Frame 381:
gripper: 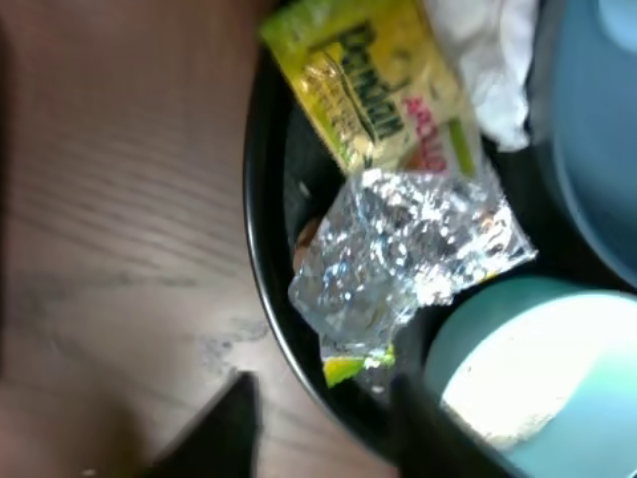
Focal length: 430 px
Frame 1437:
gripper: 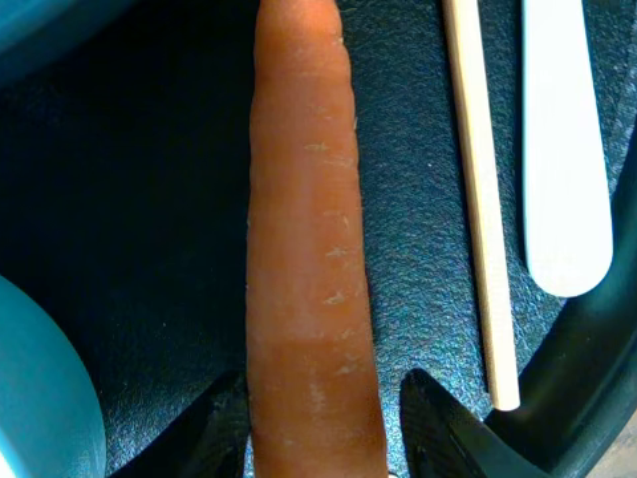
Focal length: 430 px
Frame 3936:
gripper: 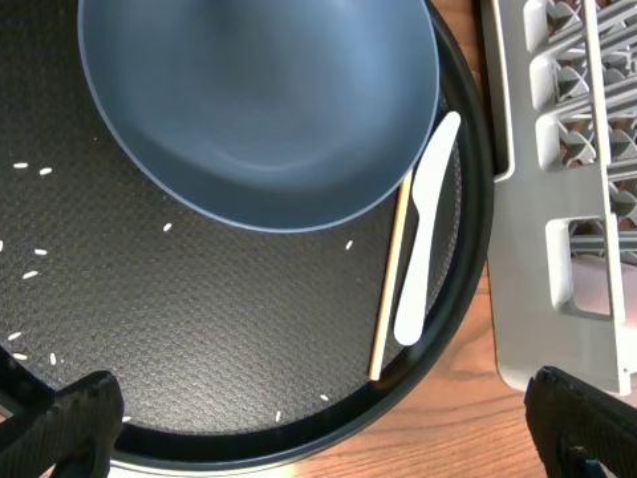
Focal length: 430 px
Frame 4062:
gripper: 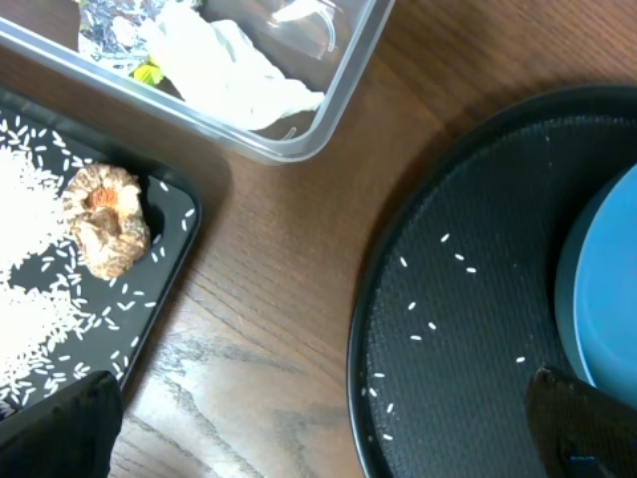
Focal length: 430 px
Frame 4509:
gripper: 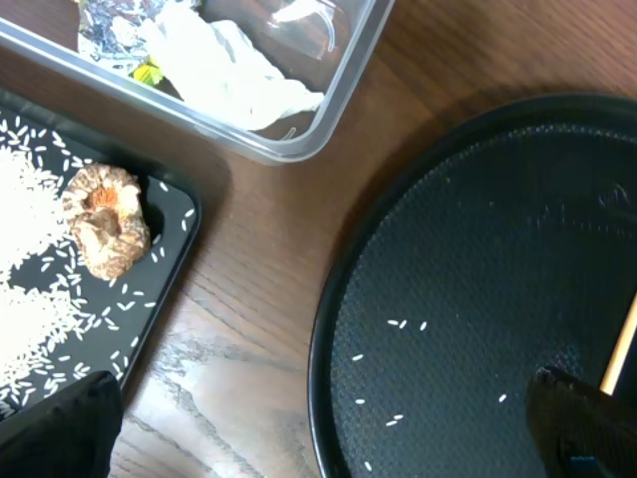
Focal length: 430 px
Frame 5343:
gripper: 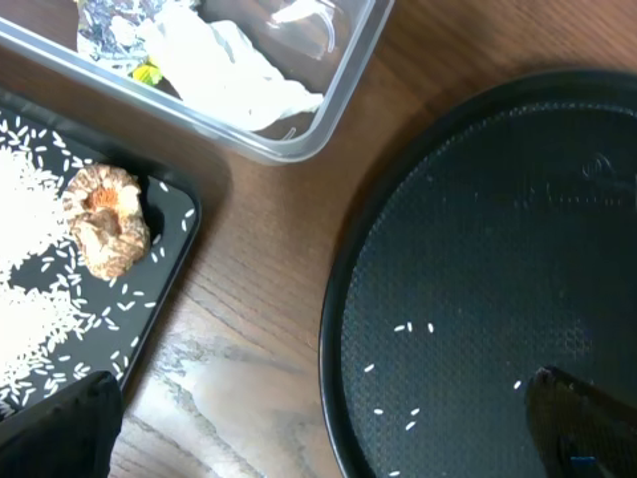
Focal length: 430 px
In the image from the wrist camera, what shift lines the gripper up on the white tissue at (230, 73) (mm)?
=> 54 to the left; 49 up
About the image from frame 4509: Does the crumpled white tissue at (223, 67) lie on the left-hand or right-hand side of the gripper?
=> left
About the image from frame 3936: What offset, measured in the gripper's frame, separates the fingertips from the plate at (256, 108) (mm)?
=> 45 to the left; 25 up; 218 forward
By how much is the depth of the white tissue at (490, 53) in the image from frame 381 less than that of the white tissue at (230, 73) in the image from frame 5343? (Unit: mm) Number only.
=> 89
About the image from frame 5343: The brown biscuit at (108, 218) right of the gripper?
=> No
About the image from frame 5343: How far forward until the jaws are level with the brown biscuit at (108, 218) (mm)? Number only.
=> 152
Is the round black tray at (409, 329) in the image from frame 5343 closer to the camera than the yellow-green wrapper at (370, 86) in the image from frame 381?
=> No
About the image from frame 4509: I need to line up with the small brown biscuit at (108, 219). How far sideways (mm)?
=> 123 to the left
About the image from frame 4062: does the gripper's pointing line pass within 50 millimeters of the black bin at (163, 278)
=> No
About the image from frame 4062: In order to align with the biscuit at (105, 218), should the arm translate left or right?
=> left
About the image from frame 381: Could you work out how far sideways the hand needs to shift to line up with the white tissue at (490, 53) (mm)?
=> 60 to the right
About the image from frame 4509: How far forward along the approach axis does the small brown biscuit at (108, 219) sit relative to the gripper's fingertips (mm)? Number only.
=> 152
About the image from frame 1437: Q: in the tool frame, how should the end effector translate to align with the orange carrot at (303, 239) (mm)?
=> 3 to the left; 38 up
